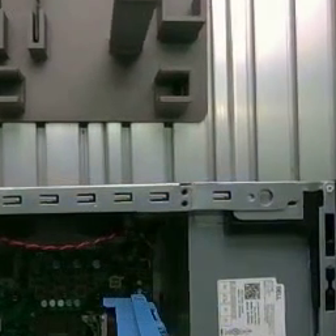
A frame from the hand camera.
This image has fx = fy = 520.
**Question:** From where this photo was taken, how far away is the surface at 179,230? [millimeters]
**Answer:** 367 mm

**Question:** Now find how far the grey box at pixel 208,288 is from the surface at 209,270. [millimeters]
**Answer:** 12 mm

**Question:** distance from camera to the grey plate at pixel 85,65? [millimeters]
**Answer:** 482 mm

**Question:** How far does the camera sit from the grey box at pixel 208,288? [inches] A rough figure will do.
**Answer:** 13 in

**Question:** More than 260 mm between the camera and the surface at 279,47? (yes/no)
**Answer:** yes

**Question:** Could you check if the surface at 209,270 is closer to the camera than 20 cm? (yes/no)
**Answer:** no

